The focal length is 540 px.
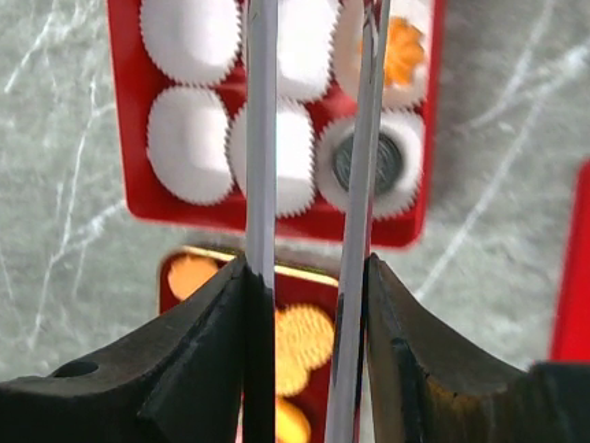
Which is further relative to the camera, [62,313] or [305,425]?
[62,313]

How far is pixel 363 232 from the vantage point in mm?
140

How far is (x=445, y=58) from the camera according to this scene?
333mm

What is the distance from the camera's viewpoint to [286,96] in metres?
0.351

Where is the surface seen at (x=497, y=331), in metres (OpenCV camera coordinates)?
(0.146, 0.079, 0.383)

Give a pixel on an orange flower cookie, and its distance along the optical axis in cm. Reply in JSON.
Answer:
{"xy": [400, 51], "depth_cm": 32.8}

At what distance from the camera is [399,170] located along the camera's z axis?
35.2 centimetres

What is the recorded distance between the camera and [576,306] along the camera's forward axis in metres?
0.357

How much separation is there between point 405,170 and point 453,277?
0.088 meters

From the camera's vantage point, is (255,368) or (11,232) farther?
(11,232)

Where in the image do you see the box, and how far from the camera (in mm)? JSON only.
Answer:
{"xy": [118, 54], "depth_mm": 341}

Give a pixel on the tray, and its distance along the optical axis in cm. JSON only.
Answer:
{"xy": [170, 288], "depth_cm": 44.5}

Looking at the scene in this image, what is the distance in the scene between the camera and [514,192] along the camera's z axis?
1.140ft

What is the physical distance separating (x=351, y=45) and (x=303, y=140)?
6.8cm

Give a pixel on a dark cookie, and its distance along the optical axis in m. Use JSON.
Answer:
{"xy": [390, 162], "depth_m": 0.351}

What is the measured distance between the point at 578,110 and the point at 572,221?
0.072 meters

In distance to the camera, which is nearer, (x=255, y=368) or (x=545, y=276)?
(x=255, y=368)

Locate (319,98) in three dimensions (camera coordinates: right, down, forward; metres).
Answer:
(0.016, -0.079, 0.344)

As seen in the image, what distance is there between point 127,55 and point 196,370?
0.309 metres

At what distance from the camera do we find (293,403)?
453 millimetres

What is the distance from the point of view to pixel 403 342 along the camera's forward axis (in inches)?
3.44
